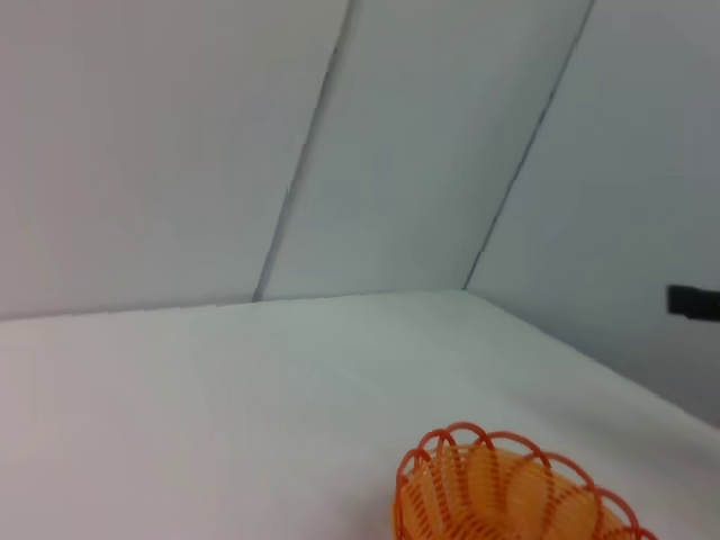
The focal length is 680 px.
- the basket @ x=507, y=493 → the spot at pixel x=700, y=46 length (cm): 60.2
- the spot at pixel x=623, y=243 → the spot at pixel x=483, y=315 length (cm): 18.3
- the spot at pixel x=649, y=395 → the spot at pixel x=210, y=217 length (cm): 54.0
- the spot at pixel x=329, y=54 → the spot at pixel x=92, y=433 length (cm): 31.6
- distance camera to the basket @ x=507, y=493 (cm): 38.3
